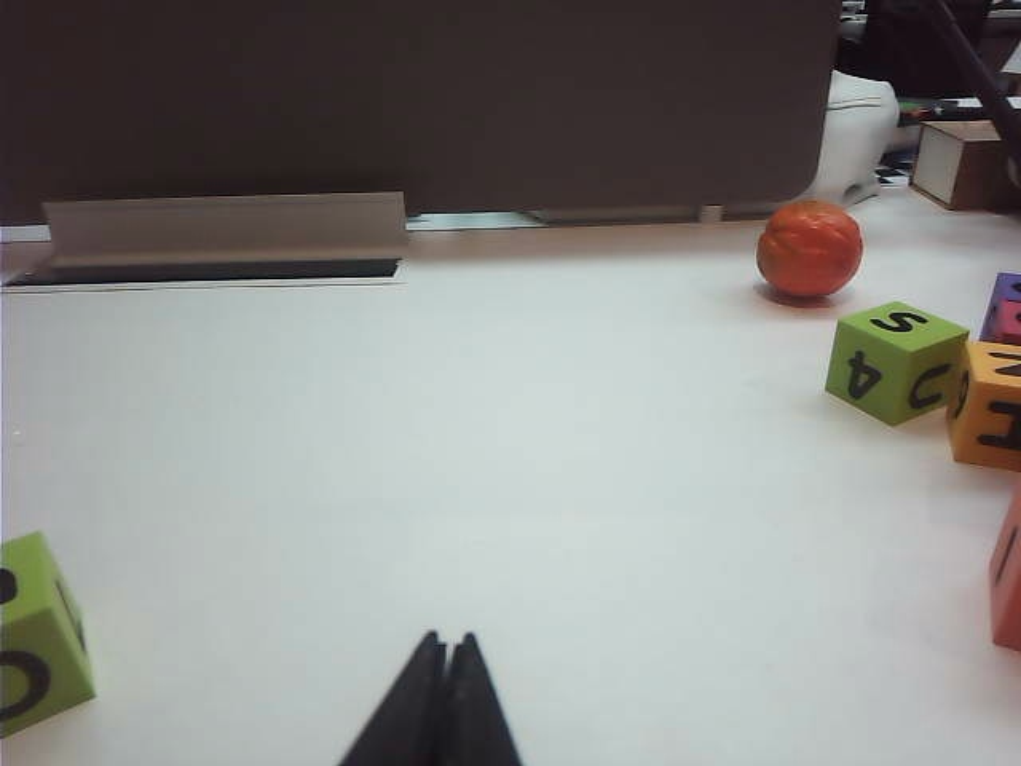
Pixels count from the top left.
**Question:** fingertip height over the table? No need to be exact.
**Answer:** The drop is 6 inches.

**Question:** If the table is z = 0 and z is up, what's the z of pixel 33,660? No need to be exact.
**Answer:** It's 1 inch up.

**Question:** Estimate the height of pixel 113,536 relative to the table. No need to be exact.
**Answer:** Its height is 0 inches.

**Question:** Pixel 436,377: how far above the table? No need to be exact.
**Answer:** Its height is 0 inches.

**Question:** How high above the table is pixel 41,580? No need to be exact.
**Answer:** Its height is 2 inches.

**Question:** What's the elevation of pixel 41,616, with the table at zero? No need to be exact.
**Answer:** It's 2 inches up.

